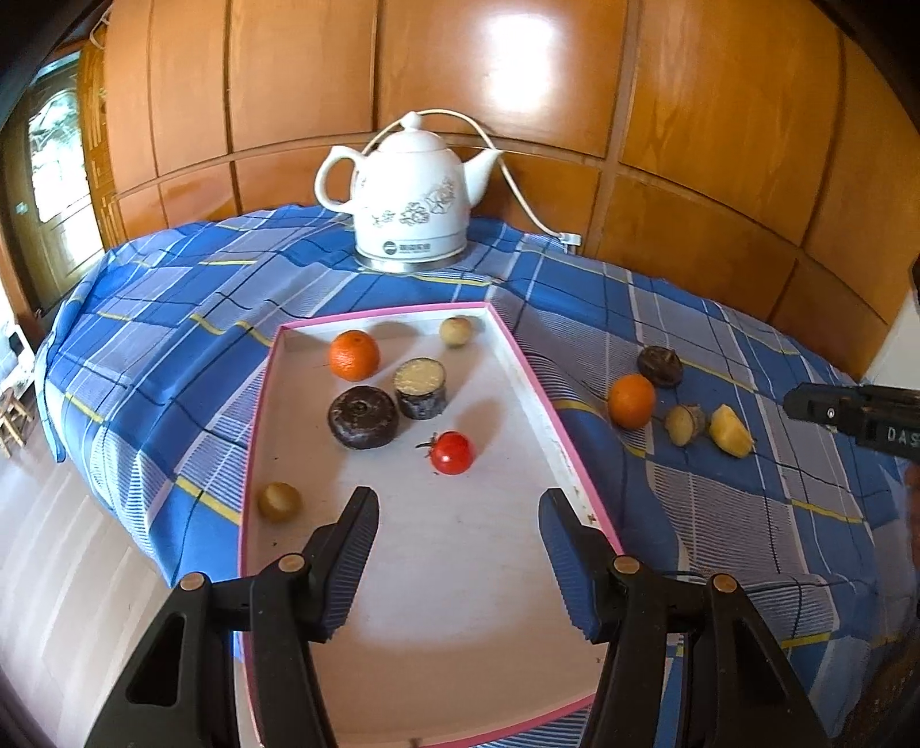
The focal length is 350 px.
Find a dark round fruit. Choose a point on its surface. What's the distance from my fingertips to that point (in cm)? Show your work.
Where the fingertips would meet: at (456, 493), depth ≈ 13.1 cm
Dark round fruit: at (362, 416), depth ≈ 21.4 cm
Forward = object depth − fingertip depth = 21.4 − 13.1 = 8.3 cm
Right of the fingertips ≈ -5.8 cm
Down from the fingertips ≈ -2.5 cm
Straight-line distance = √(forward² + right² + down²) = √(8.3² + (-5.8)² + (-2.5)²) = 10.4 cm
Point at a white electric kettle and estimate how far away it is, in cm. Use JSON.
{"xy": [413, 193], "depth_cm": 34.1}
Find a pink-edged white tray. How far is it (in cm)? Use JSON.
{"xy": [458, 645], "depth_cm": 14.5}
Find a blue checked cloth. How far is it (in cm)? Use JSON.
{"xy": [196, 284], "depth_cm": 39.7}
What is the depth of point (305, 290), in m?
0.365
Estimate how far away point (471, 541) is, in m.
0.186
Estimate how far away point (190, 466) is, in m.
0.201
